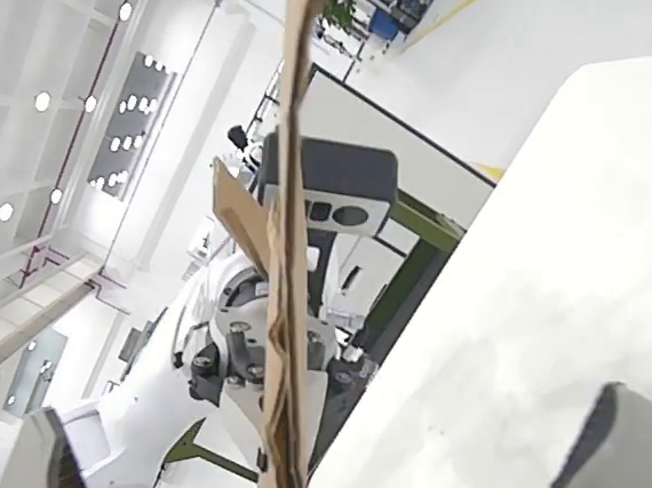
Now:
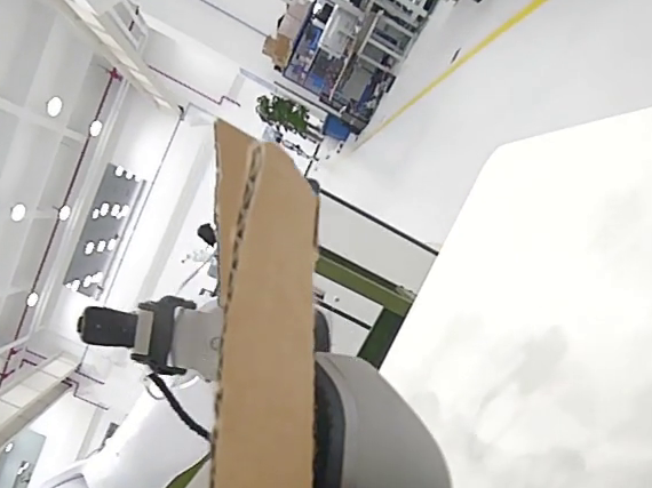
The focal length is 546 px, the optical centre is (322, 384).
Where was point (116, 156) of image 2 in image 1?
[145, 43]
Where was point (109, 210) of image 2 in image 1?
[136, 104]
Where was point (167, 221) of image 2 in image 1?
[197, 119]
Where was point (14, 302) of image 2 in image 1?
[37, 197]
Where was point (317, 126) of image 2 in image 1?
[363, 21]
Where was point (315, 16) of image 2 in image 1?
out of view
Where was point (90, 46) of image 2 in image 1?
out of view
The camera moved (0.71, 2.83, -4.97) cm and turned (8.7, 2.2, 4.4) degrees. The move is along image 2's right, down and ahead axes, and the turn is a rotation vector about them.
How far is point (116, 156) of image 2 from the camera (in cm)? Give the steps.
In image 1: (145, 43)
Lens distortion: too large to triangulate
Estimated depth ≈ 615.4 cm
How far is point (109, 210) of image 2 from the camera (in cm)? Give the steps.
In image 1: (136, 104)
Lens distortion: small
Without the rotation = (136, 104) rotated by (-8.7, -2.2, -4.4) degrees = (107, 213)
Shift in y = 213 - 210 = 3 px, too small to triangulate
Estimated depth ≈ 626.0 cm
